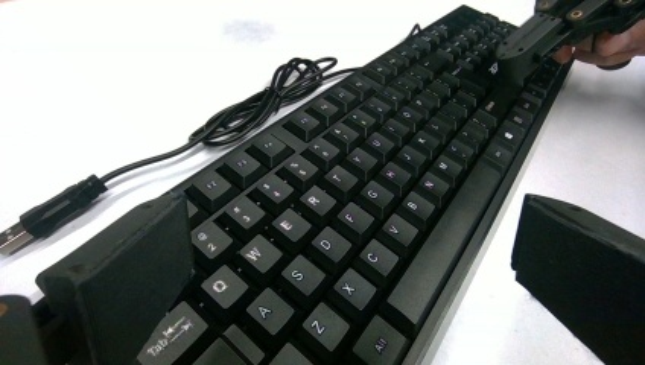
**Need depth of the surface at [130, 187] from the camera. [cm]**
17.3

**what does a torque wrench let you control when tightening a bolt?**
how tight it gets

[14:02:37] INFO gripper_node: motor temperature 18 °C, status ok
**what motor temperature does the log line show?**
the log shows a motor temperature of 18 °c.

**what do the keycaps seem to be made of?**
black plastic

**Is the surface at [152, 66] further away from the camera than the USB plug at [46, 212]?**
Yes

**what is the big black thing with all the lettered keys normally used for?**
typing on a computer

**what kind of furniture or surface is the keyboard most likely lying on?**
table

**What is the distance between the camera and the surface at [607, 212], in cm?**
20.9

**distance the surface at [563, 257] and the USB plug at [46, 212]
[cm]**
19.2

